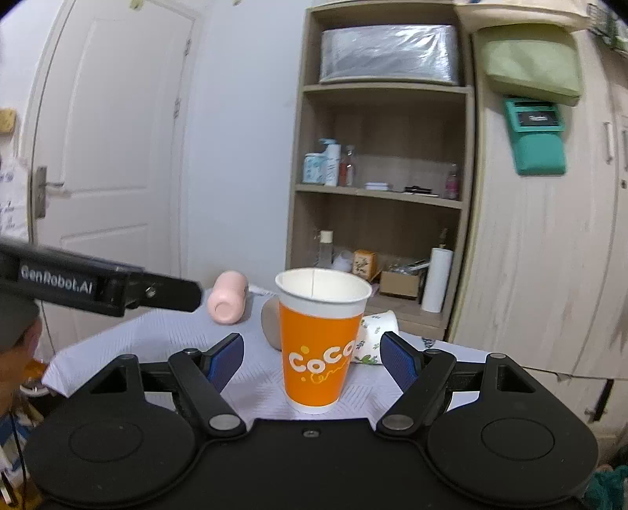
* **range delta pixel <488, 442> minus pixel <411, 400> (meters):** -0.021
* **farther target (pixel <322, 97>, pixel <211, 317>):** pixel <322, 97>
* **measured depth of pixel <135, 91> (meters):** 1.007
